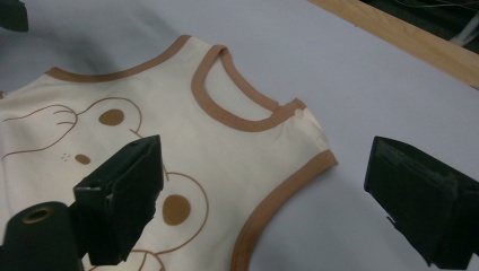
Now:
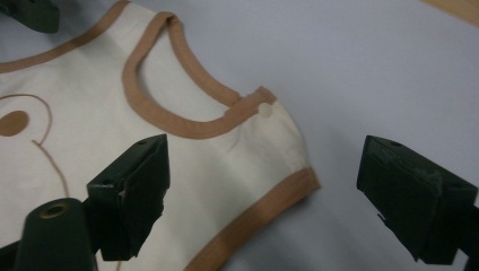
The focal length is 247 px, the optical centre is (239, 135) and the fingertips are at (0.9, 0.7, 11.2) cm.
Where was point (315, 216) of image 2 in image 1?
[334, 182]
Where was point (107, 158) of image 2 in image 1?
[188, 143]
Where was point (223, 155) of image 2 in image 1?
[271, 142]
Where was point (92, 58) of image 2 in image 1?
[166, 74]
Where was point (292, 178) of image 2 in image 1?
[319, 156]
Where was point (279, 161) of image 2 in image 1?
[312, 145]
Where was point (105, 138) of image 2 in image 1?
[185, 129]
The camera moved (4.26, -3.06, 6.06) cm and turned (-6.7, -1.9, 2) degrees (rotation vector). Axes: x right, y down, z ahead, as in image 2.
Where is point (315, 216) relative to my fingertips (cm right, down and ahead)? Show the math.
Match in image 1: (334, 182)
Lens distortion: small
With the camera's turn undone = (334, 182) rotated by (6.7, 1.9, -2) degrees = (343, 150)
Disparity in y = 150 - 216 = -66 px
Pixels from centre = 150 - 135 = 15 px
Depth = (focal length * move down - pixels from centre * move ahead) / disparity = (247 * (-3.06) - 15 * 6.06) / (-66) = (-755.82 - 90.9) / (-66) = -846.72 / (-66) = 12.8 cm
Right of the camera = (x - centre x) * depth / focal length = (315 - 239) * 12.8 / 247 = 3.9 cm
Down from the camera = (y - centre y) * depth / focal length = (216 - 135) * 12.8 / 247 = 4.2 cm
From the fingertips = (right, down, depth) - fingertips = (3.9, 4.2, 12.8) - (0.9, 0.7, 11.2) = (3.0, 3.5, 1.6) cm
Between the fingers? no
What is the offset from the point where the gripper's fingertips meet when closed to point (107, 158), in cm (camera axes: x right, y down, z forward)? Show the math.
Match in image 1: (188, 143)
Lens distortion: small
With the camera's turn undone = (188, 143) rotated by (6.7, 1.9, -2) degrees = (196, 116)
Disparity in x = 196 - 107 = 89 px
Pixels from centre = 196 - 239 = -43 px
Depth = (focal length * move right - pixels from centre * move ahead) / disparity = (247 * 4.26 - (-43) * 6.06) / 89 = (1052.22 - (-260.58)) / 89 = 1312.8 / 89 = 14.8 cm
Right of the camera = (x - centre x) * depth / focal length = (107 - 239) * 14.8 / 247 = -7.9 cm
Down from the camera = (y - centre y) * depth / focal length = (158 - 135) * 14.8 / 247 = 1.4 cm
From the fingertips = (right, down, depth) - fingertips = (-7.9, 1.4, 14.8) - (0.9, 0.7, 11.2) = (-8.8, 0.7, 3.6) cm
Between the fingers? no
